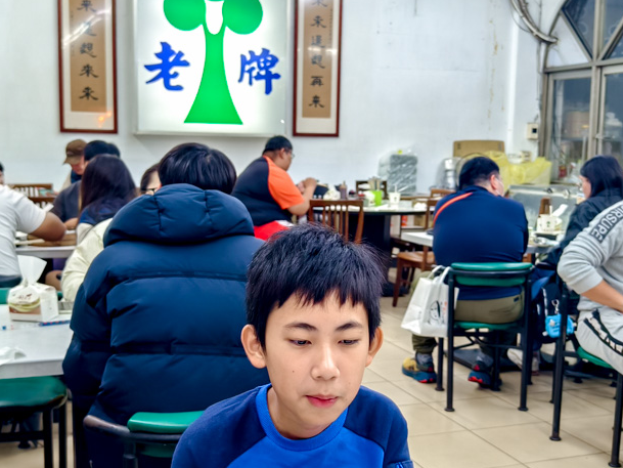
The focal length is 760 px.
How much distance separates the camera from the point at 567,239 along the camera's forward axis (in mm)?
4261

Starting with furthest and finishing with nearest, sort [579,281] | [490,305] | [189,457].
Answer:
[490,305], [579,281], [189,457]

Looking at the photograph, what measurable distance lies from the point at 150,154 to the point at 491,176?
4.56m

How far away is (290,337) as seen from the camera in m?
1.10

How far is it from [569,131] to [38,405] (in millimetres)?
7916

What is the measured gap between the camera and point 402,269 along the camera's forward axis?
7118 millimetres

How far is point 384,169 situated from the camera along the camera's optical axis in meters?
8.90

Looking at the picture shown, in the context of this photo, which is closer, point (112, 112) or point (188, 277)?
point (188, 277)

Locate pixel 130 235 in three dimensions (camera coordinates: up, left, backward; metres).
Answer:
(0.00, 0.47, -1.97)

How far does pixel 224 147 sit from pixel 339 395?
290 inches

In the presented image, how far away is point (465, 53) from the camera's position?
30.3ft

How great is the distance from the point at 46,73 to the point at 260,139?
2.31 meters

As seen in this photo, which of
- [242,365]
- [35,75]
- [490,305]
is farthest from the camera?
[35,75]

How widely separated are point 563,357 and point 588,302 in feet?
1.04

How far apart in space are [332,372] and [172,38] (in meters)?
7.10

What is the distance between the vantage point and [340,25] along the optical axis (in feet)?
27.7

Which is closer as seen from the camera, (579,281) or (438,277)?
(579,281)

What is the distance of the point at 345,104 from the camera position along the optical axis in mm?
8654

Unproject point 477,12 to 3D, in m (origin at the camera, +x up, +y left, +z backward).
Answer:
(2.60, -1.95, -9.22)

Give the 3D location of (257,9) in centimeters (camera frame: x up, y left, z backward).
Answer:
(231, 57, -796)

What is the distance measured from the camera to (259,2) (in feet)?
26.1

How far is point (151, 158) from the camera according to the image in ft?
26.0
